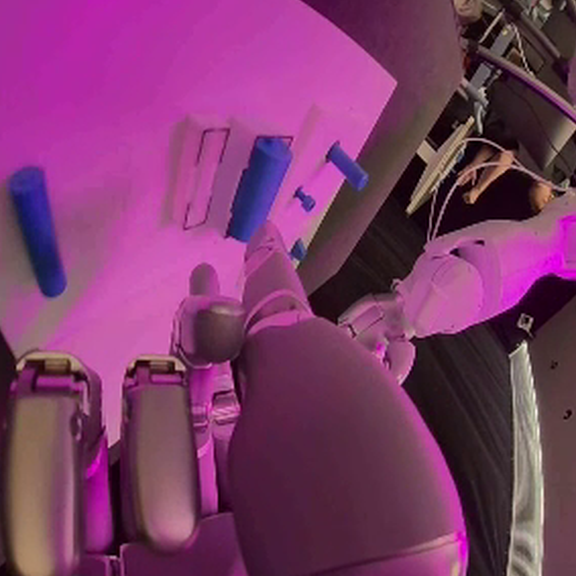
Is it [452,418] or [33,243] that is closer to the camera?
[33,243]

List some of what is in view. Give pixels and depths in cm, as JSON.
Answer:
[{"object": "blue cylinder", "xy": [37, 228], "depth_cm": 7.7}]

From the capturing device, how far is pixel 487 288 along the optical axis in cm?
33.3

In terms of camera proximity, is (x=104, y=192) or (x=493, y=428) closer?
(x=104, y=192)

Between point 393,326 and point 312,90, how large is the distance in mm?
266

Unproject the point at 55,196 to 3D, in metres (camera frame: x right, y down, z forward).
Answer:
(-0.097, -0.037, 0.090)

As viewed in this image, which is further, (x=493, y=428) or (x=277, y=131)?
(x=493, y=428)

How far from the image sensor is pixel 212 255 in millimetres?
231

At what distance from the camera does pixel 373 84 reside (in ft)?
0.86

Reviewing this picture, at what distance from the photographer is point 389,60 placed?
0.846ft

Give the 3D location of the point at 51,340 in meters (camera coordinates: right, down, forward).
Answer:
(-0.141, 0.020, 0.124)

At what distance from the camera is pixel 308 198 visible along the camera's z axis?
0.27 metres

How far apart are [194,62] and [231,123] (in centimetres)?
3.9

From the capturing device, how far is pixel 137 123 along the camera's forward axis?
0.11 m

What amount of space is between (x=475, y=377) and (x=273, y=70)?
215.5 centimetres

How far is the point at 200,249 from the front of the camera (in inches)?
8.34

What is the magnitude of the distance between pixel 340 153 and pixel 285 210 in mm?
72

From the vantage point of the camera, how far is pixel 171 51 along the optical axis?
100mm
